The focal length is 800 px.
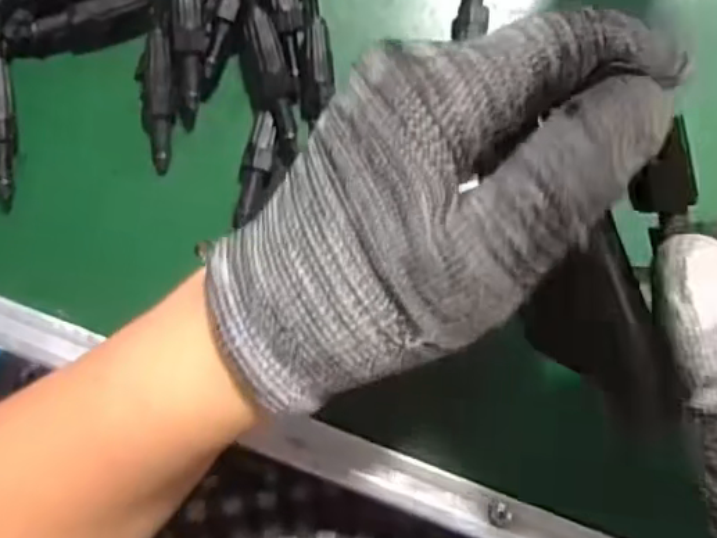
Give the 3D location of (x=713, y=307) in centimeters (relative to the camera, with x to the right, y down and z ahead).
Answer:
(8.1, 0.7, 18.9)

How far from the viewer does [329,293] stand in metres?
0.19

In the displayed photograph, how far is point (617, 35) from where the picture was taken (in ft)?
0.64

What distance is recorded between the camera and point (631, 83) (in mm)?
173

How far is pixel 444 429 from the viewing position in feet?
1.02

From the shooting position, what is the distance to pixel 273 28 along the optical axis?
0.29 metres

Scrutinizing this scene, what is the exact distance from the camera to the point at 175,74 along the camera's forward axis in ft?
0.96

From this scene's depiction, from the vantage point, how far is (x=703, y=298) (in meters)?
0.19

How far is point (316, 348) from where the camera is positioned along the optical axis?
0.20 meters

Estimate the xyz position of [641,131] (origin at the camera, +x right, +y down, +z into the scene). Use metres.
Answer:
(0.061, -0.031, 0.173)

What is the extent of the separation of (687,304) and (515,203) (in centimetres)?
5.0

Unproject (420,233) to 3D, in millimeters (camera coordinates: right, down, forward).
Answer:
(13, -9, 176)

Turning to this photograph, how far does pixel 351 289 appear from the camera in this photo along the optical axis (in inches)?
7.30
